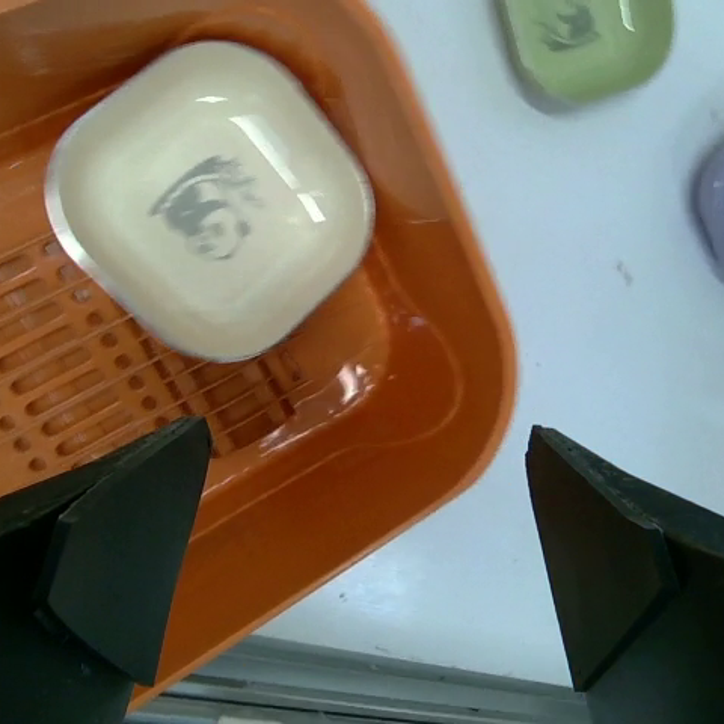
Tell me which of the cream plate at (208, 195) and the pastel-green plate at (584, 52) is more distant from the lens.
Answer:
pastel-green plate
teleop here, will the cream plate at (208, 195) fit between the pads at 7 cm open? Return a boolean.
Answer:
False
